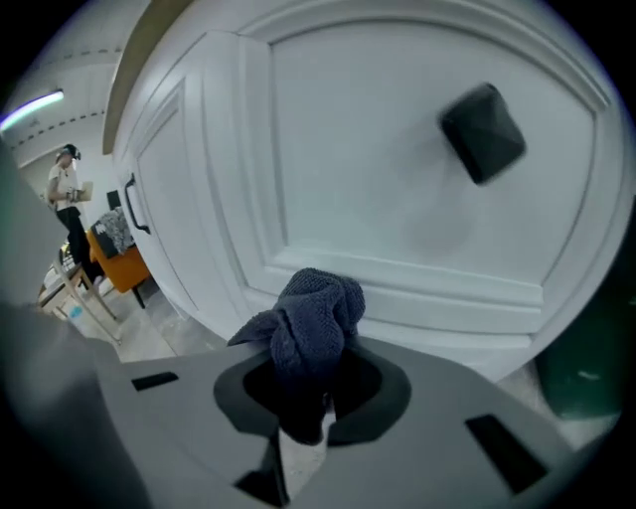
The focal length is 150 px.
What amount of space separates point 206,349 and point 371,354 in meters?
0.662

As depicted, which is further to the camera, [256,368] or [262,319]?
[262,319]

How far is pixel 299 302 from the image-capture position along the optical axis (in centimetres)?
7.9

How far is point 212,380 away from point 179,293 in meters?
0.406

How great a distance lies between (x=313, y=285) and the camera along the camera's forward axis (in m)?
0.089

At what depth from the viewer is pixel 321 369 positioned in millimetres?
68

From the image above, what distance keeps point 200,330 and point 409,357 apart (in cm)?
75.0

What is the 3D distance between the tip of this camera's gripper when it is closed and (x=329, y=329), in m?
0.037

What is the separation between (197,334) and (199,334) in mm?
11

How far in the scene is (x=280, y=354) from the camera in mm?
68

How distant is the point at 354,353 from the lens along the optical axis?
0.068m

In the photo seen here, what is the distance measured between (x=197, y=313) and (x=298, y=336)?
0.398 m

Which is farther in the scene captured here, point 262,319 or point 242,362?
point 262,319

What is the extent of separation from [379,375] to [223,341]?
0.641 m

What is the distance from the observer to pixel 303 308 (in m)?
0.078

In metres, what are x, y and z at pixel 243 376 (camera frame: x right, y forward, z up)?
(-0.030, 0.048, -0.050)

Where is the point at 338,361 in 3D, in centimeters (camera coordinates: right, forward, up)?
(1.2, 7.1, -5.7)

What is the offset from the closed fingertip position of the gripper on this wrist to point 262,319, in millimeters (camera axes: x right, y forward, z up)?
(-26, -23, 14)

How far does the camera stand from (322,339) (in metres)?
0.072

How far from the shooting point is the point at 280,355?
67 mm

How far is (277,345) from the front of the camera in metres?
0.070

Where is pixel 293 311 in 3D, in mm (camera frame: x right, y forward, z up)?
(-12, 76, -30)
